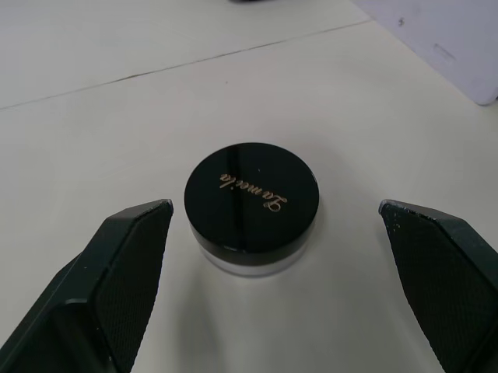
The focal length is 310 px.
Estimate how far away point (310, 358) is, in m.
0.10
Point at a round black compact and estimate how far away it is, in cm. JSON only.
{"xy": [251, 194], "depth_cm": 11.5}
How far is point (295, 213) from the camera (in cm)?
11.0
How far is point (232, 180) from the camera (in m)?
0.12
